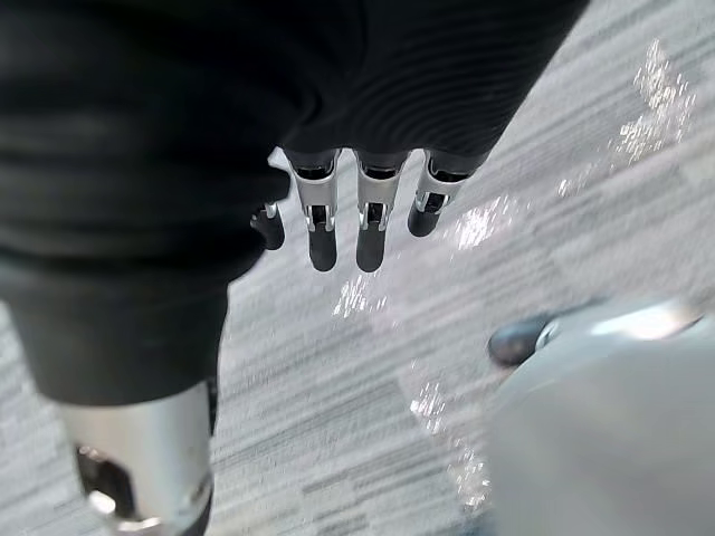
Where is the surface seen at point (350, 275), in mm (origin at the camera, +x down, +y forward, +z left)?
(-11, 591, -4)

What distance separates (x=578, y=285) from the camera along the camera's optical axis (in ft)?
1.59

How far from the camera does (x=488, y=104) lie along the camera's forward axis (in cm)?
7.1

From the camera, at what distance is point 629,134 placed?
0.49m

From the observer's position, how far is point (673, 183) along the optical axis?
1.519 ft

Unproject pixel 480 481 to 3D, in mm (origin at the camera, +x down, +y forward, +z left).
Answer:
(295, 496, -195)

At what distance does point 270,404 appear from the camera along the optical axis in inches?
24.38

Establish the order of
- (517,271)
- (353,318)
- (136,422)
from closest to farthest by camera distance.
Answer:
1. (136,422)
2. (517,271)
3. (353,318)

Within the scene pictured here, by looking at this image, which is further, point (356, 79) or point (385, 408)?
point (385, 408)

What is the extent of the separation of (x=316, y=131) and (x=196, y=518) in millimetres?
81

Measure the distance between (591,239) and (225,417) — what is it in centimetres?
69.1

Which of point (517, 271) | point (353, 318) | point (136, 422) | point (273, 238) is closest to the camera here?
point (136, 422)

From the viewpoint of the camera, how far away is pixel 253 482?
61.9 cm

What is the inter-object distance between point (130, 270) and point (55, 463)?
1.11 metres

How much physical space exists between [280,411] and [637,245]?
2.018ft

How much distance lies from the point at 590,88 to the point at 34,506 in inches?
58.22

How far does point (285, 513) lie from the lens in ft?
1.95

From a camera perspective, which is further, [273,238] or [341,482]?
[341,482]

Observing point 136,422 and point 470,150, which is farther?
point 470,150

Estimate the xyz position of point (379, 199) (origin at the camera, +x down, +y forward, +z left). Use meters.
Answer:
(-0.034, 0.140, -0.013)

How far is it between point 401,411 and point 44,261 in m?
0.56

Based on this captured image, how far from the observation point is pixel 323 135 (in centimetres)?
7.5

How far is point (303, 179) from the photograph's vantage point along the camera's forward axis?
110mm
